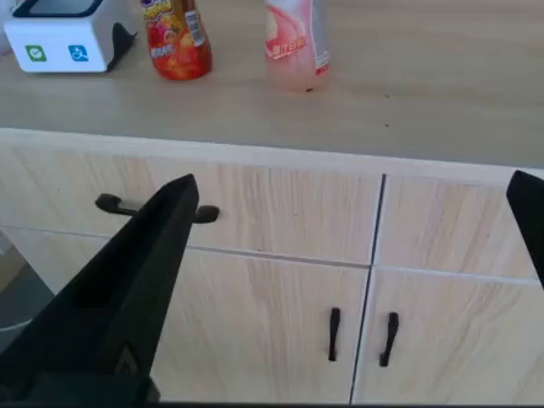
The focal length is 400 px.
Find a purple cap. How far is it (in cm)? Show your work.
Pixel: (174, 31)
Edges: (147, 34), (201, 24)
Apparent size = sqrt((201 - 147)**2 + (34 - 24)**2) = 55 px
Actual size ~ 5.5 cm
Depth = focal length * actual size / apparent size = 400 * 5.5 / 55 = 40.0 cm
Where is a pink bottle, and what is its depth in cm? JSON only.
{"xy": [295, 33], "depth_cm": 36.6}
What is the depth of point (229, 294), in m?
0.501
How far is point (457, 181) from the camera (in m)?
0.340
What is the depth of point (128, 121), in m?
0.392
